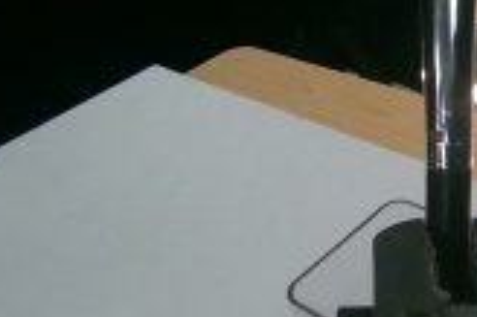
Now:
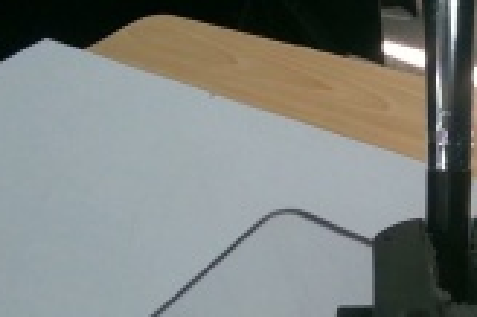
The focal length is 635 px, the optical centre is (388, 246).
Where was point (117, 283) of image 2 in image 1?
[234, 260]
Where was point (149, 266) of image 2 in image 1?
[258, 249]
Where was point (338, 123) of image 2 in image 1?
[401, 145]
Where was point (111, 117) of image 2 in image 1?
[217, 133]
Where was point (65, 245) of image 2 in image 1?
[190, 231]
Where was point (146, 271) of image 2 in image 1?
[256, 253]
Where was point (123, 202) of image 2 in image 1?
[233, 200]
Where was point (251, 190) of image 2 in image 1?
[335, 195]
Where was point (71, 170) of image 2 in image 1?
[189, 173]
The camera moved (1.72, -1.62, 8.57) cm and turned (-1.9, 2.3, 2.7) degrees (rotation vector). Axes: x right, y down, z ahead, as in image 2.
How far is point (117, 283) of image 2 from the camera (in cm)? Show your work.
In image 1: (234, 260)
Lens distortion: small
Corrected for the turn = (234, 260) rotated by (1.9, -2.3, -2.7) degrees = (207, 247)
Parallax in x = 207 − 117 = 90 px
Pixels from centre = 207 − 388 = -181 px
Depth = (focal length × move right − pixels from centre × move ahead) / parallax = (635 × 1.72 − (-181) × 8.57) / 90 = (1092.2 − (-1551.17)) / 90 = 2643.37 / 90 = 29.4 cm
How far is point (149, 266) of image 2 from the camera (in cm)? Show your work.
In image 1: (258, 249)
Lens distortion: small
Corrected for the turn = (258, 249) rotated by (1.9, -2.3, -2.7) degrees = (231, 235)
Parallax in x = 231 − 149 = 82 px
Pixels from centre = 231 − 388 = -157 px
Depth = (focal length × move right − pixels from centre × move ahead) / parallax = (635 × 1.72 − (-157) × 8.57) / 82 = (1092.2 − (-1345.49)) / 82 = 2437.69 / 82 = 29.7 cm
